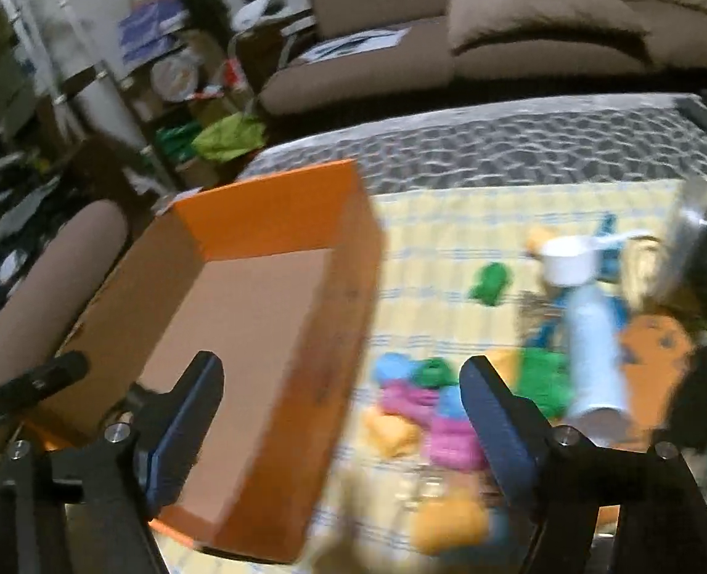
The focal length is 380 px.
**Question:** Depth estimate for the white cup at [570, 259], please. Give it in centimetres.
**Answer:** Somewhere near 23 cm.

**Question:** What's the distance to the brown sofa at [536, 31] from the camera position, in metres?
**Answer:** Looks like 0.68 m.

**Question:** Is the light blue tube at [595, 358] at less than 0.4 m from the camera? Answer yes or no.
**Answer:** yes

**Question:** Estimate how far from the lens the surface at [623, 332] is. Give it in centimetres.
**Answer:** Approximately 19 cm.

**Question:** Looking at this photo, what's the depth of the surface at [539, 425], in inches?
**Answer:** I'd estimate 3 in.

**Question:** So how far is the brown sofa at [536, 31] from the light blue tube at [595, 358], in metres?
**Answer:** 0.88 m

